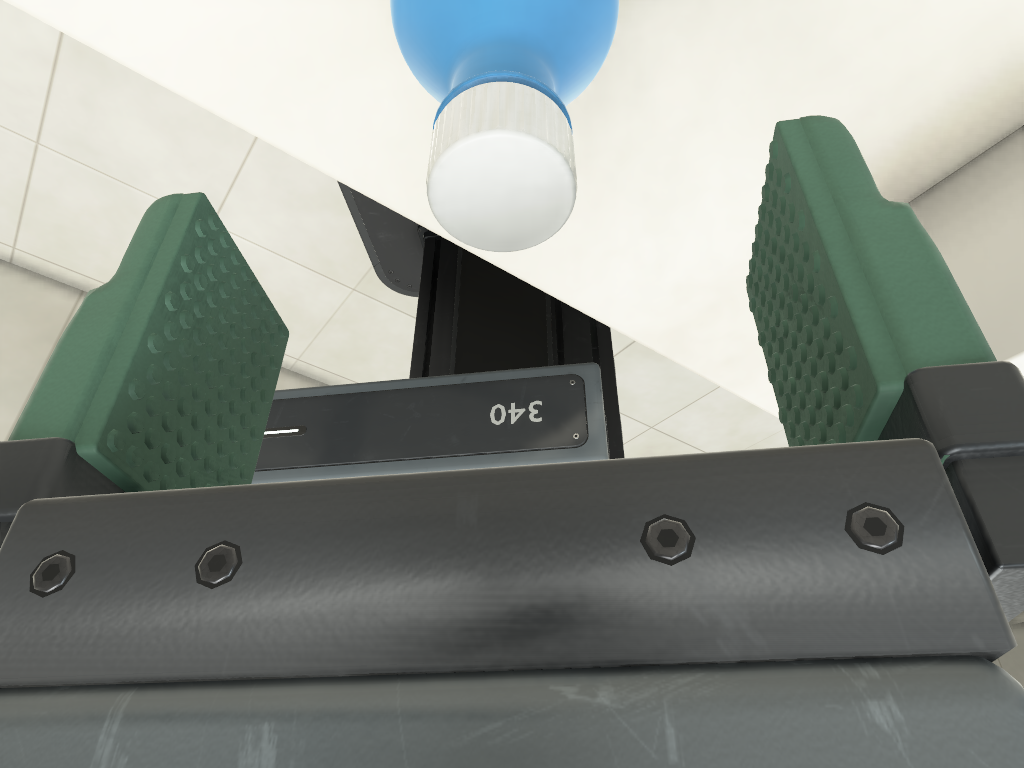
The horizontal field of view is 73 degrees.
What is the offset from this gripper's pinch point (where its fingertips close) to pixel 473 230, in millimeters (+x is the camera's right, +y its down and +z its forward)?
(-4, -3, 6)

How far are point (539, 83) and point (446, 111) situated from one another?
0.02m

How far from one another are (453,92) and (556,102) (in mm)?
20

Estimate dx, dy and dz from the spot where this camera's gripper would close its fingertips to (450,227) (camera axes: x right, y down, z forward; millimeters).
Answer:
(-9, -4, 5)

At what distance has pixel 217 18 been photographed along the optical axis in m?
0.26

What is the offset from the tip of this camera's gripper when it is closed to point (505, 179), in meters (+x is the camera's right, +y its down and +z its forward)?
(0.002, -0.011, -0.004)

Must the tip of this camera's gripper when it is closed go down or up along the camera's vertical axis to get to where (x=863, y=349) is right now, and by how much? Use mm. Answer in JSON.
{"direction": "down", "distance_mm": 22}

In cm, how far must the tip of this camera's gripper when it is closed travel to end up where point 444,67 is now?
4.9

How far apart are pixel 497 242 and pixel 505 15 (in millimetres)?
48

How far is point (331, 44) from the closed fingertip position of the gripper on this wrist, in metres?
0.19

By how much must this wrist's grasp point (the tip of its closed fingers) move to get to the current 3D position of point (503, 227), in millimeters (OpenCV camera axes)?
(2, -4, 5)

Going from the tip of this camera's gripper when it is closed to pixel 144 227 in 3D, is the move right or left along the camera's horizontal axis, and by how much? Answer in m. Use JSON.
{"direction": "left", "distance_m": 0.057}

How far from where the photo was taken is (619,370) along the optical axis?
170.7 centimetres

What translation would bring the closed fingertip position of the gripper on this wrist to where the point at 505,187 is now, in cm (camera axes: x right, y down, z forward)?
(0.2, -0.9, -0.2)

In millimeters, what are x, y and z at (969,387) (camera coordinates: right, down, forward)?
(48, 0, 73)

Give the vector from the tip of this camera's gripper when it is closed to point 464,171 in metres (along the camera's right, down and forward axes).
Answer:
(-0.005, -0.012, -0.005)

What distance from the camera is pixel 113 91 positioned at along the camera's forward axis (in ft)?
3.67

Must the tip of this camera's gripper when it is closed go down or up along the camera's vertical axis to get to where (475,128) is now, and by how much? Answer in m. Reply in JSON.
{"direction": "up", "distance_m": 0.018}

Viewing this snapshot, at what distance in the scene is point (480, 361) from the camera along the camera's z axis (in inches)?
33.83

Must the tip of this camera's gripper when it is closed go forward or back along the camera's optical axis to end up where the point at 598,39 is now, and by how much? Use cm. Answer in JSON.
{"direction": "forward", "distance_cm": 3.2}
